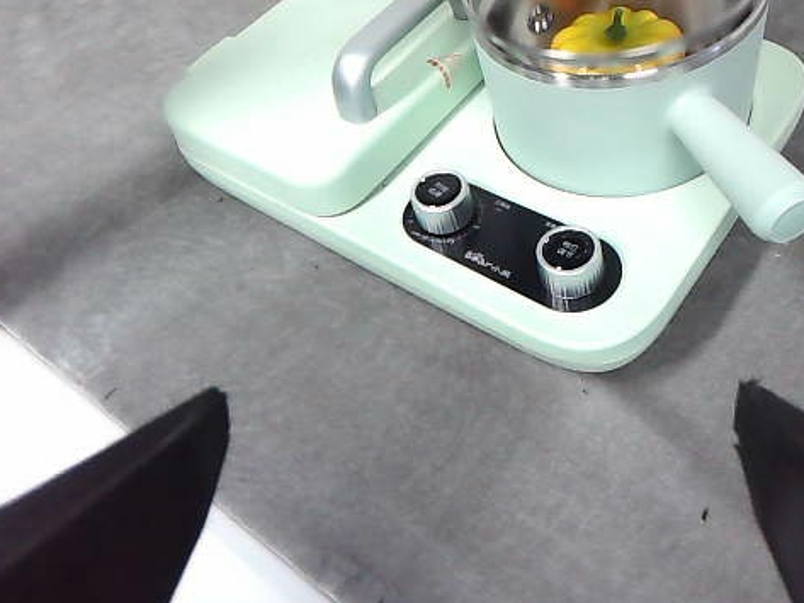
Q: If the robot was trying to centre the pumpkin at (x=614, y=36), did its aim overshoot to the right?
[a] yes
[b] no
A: [b] no
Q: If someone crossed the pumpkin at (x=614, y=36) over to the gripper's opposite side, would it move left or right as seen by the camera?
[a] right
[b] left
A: [b] left
